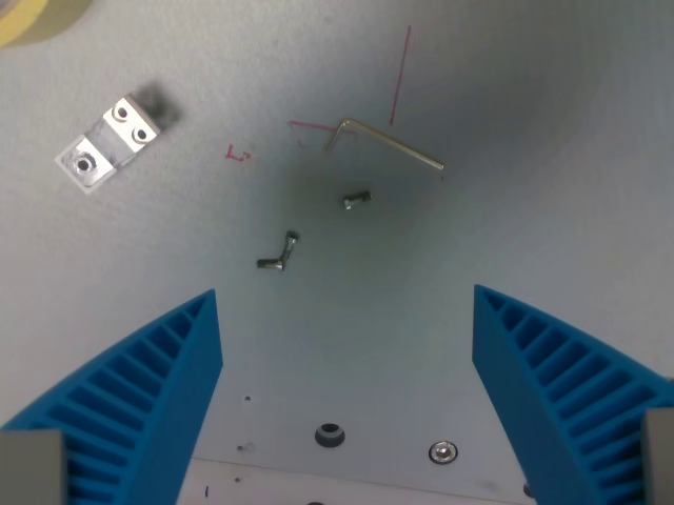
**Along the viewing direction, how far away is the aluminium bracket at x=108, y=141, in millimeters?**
297 millimeters

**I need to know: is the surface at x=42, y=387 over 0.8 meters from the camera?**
no

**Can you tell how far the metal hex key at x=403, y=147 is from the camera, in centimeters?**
31.9 centimeters

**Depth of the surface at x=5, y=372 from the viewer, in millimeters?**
371 millimeters

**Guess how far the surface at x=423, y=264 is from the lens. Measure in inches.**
13.6 inches

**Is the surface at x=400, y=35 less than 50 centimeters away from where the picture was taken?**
yes

